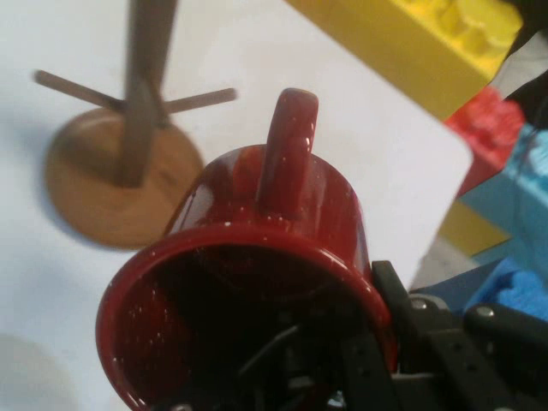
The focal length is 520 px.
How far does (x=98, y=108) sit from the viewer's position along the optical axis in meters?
0.54

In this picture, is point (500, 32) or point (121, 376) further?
point (500, 32)

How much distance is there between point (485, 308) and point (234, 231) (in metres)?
0.07

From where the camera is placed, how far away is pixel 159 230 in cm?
50.6

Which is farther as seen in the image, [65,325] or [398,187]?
[398,187]

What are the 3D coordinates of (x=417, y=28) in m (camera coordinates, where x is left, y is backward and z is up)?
(-0.216, -0.792, 0.268)

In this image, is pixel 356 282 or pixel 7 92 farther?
pixel 7 92

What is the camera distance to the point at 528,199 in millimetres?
1251

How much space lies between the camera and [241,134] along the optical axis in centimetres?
58.4

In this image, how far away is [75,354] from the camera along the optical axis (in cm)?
45.3

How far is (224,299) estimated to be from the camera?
20.2cm

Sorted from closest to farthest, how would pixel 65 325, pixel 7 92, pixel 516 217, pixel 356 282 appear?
pixel 356 282 → pixel 65 325 → pixel 7 92 → pixel 516 217

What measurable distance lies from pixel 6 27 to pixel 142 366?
0.50m

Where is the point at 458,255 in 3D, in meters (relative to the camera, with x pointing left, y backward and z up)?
(-0.530, -1.504, -0.147)

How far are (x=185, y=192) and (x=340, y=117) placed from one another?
0.732ft

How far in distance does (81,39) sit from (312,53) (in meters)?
0.27

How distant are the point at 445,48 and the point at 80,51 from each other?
52.7 centimetres

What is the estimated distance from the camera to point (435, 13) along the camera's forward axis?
0.80 metres

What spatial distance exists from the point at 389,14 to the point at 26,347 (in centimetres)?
66.1

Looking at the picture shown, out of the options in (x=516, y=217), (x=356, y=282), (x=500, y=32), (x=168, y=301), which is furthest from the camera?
(x=516, y=217)

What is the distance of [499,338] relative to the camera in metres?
0.13

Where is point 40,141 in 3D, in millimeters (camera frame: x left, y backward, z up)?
(228, -510, 62)

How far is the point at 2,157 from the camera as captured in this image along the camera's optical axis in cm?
49.3
